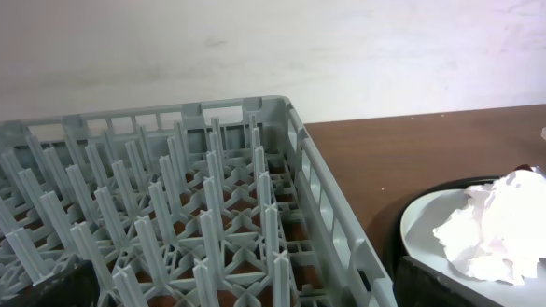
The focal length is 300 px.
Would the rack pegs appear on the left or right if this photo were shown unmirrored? left
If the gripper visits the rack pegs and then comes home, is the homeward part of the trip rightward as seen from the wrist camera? yes
